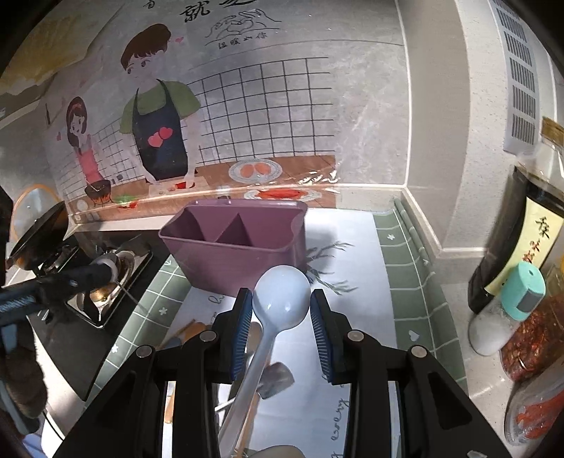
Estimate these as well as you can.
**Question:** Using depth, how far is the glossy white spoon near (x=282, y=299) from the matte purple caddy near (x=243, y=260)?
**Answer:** The straight-line distance between the glossy white spoon near (x=282, y=299) and the matte purple caddy near (x=243, y=260) is 12.1 centimeters.

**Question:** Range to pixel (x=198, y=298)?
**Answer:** The image puts pixel (x=198, y=298) at a depth of 30.4 centimeters.

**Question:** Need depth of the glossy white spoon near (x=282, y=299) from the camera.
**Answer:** The estimated depth of the glossy white spoon near (x=282, y=299) from the camera is 12.0 centimeters.

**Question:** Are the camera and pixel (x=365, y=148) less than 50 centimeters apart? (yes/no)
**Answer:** Yes

